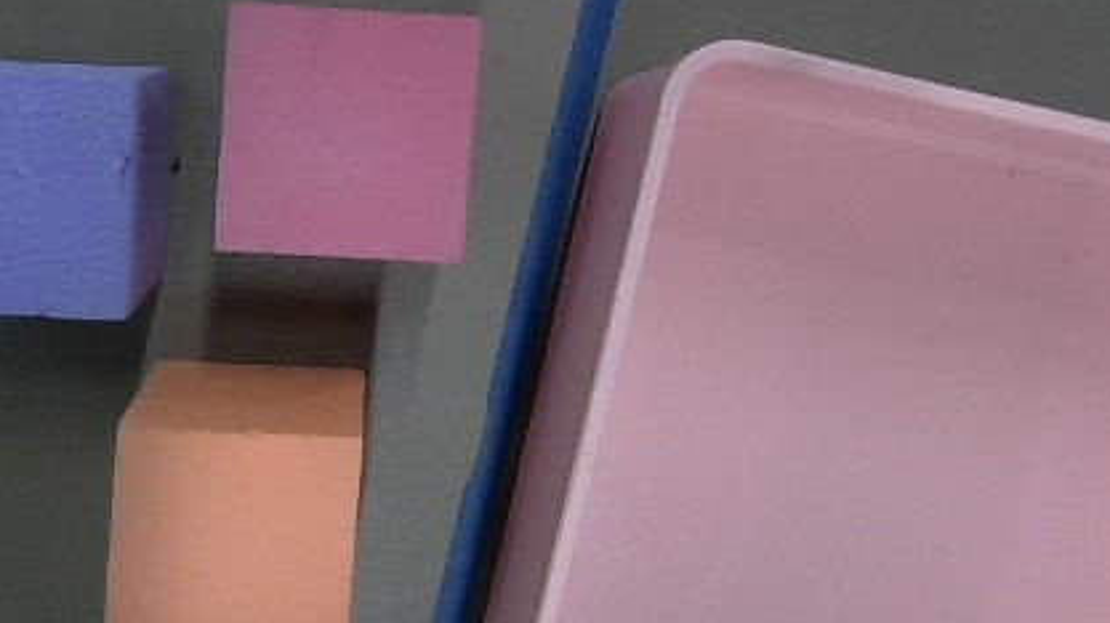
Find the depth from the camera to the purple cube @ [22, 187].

The depth at the purple cube @ [22, 187] is 28.8 centimetres.

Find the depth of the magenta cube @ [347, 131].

The depth at the magenta cube @ [347, 131] is 29.2 centimetres.

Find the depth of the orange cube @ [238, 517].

The depth at the orange cube @ [238, 517] is 29.8 centimetres.

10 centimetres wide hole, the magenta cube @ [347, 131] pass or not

yes

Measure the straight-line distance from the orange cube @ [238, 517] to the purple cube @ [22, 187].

The purple cube @ [22, 187] lies at a distance from the orange cube @ [238, 517] of about 9.5 centimetres.

